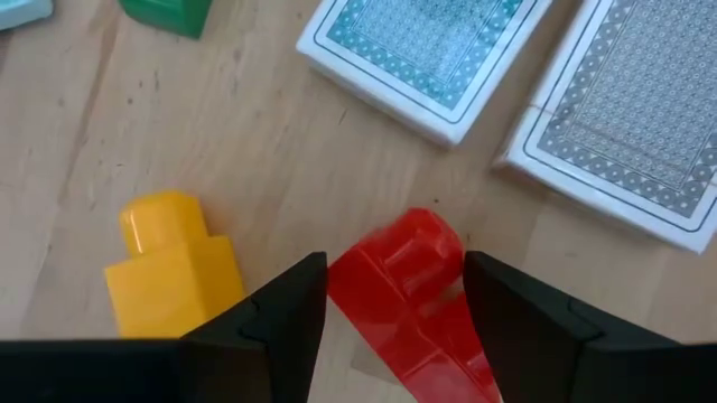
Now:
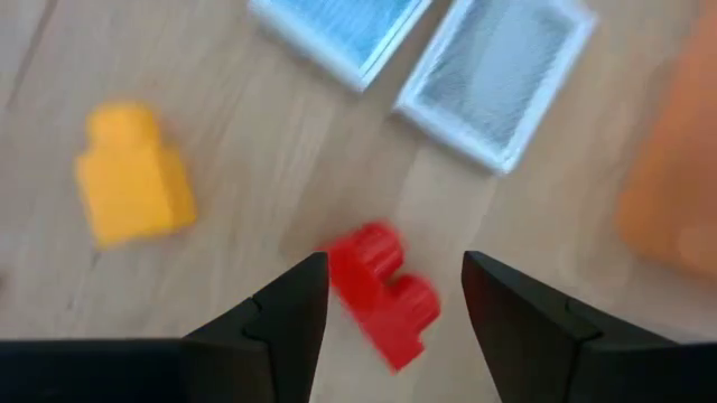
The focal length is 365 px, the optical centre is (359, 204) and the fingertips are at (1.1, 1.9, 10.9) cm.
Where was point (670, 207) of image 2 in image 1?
out of view
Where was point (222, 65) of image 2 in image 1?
[276, 119]
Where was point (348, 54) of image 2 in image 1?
[431, 98]
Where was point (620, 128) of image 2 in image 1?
out of view
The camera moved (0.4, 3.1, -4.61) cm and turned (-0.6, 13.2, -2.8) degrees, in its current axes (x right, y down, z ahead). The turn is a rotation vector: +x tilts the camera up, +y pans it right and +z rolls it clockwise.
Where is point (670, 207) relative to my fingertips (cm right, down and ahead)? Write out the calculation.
Match in image 1: out of view, so can't triangulate
Depth by eye ≈ 16.6 cm
Right of the camera ≈ 14.4 cm
Down from the camera ≈ 0.2 cm
From the fingertips = (right, down, depth) - fingertips = (14.4, 0.2, 16.6) - (1.1, 1.9, 10.9) = (13.3, -1.7, 5.7) cm
If I closed now, would that point be between the fingertips? no
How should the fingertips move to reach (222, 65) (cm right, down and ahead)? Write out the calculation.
Match in image 1: (276, 119)
Lens distortion: small
Corrected for the turn = (276, 119) rotated by (0.6, -13.2, 2.8) degrees = (185, 101)
Disparity in x = 185 - 222 = -37 px
Pixels from centre = 185 - 359 = -174 px
Depth = (focal length * move right - pixels from centre * move ahead) / disparity = (365 * 0.4 - (-174) * (-4.61)) / (-37) = (146 - 802.14) / (-37) = -656.14 / (-37) = 17.7 cm
Right of the camera = (x - centre x) * depth / focal length = (222 - 359) * 17.7 / 365 = -6.6 cm
Down from the camera = (y - centre y) * depth / focal length = (65 - 204) * 17.7 / 365 = -6.7 cm
From the fingertips = (right, down, depth) - fingertips = (-6.6, -6.7, 17.7) - (1.1, 1.9, 10.9) = (-7.7, -8.6, 6.8) cm
If I closed now, would that point be between the fingertips? no
